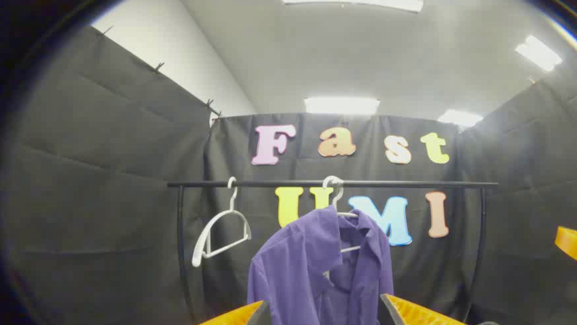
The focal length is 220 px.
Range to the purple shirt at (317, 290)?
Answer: roughly 427 mm
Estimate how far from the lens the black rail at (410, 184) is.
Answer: roughly 461 mm
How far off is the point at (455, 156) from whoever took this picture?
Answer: roughly 1027 mm
